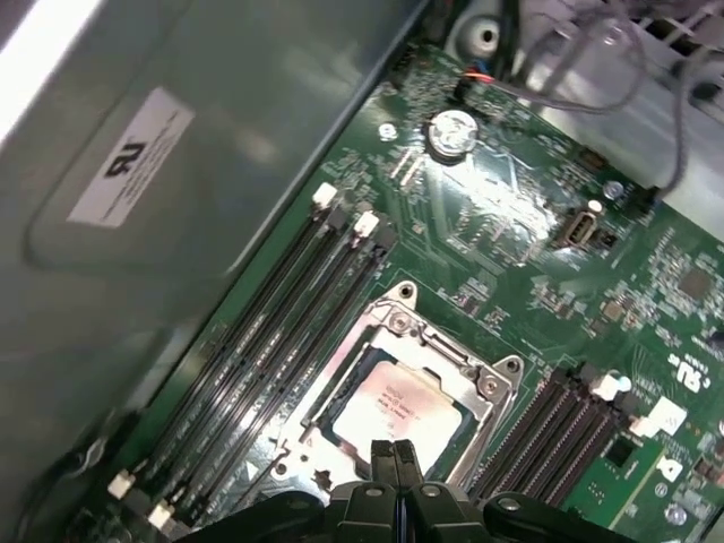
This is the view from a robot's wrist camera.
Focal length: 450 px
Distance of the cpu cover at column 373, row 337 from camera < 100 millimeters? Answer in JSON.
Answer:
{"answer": false}
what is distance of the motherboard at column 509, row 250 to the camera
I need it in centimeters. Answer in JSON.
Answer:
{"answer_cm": 19.2}
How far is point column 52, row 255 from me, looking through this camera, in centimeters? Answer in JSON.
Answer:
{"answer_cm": 8.4}
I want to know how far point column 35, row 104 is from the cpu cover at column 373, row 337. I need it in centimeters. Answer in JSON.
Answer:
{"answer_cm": 14.4}
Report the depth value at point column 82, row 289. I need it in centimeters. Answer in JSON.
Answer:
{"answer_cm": 10.1}
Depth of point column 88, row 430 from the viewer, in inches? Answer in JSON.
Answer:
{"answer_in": 6.7}
